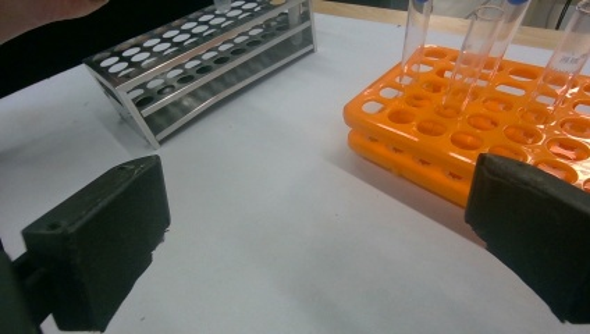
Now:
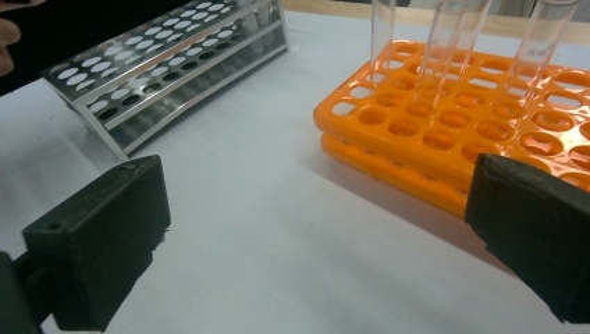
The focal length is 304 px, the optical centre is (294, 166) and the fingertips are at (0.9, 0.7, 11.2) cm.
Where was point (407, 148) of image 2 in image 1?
[434, 147]
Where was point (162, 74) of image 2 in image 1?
[194, 67]
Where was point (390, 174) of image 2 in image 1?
[415, 172]
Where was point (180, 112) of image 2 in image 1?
[210, 104]
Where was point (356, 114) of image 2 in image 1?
[385, 113]
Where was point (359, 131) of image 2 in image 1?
[388, 129]
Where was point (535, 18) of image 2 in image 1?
[570, 29]
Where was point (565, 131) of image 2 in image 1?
out of view
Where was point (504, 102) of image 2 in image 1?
[532, 108]
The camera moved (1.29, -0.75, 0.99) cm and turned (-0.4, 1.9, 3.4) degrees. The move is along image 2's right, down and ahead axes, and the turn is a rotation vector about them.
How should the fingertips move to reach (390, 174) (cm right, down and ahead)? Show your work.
Same point in image 1: (415, 172)
Lens distortion: small
Corrected for the turn = (415, 172) rotated by (0.4, -1.9, -3.4) degrees = (404, 163)
Disparity in x = 404 - 390 = 14 px
Pixels from centre = 404 - 294 = 110 px
Depth = (focal length * move right - pixels from centre * move ahead) / disparity = (304 * 1.29 - 110 * 0.99) / 14 = (392.16 - 108.9) / 14 = 283.26 / 14 = 20.2 cm
Right of the camera = (x - centre x) * depth / focal length = (390 - 294) * 20.2 / 304 = 6.4 cm
Down from the camera = (y - centre y) * depth / focal length = (174 - 166) * 20.2 / 304 = 0.5 cm
Offset = (right, down, depth) - fingertips = (6.4, 0.5, 20.2) - (0.9, 0.7, 11.2) = (5.5, -0.2, 9.0) cm
Would closing now pinch that exact spot? no
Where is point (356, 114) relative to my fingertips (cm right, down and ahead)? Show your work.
Same point in image 1: (385, 113)
Lens distortion: small
Corrected for the turn = (385, 113) rotated by (0.4, -1.9, -3.4) degrees = (371, 106)
Disparity in x = 371 - 356 = 15 px
Pixels from centre = 371 - 294 = 77 px
Depth = (focal length * move right - pixels from centre * move ahead) / disparity = (304 * 1.29 - 77 * 0.99) / 15 = (392.16 - 76.23) / 15 = 315.93 / 15 = 21.1 cm
Right of the camera = (x - centre x) * depth / focal length = (356 - 294) * 21.1 / 304 = 4.3 cm
Down from the camera = (y - centre y) * depth / focal length = (114 - 166) * 21.1 / 304 = -3.6 cm
Offset = (right, down, depth) - fingertips = (4.3, -3.6, 21.1) - (0.9, 0.7, 11.2) = (3.4, -4.3, 9.9) cm
Would closing now pinch that exact spot? no
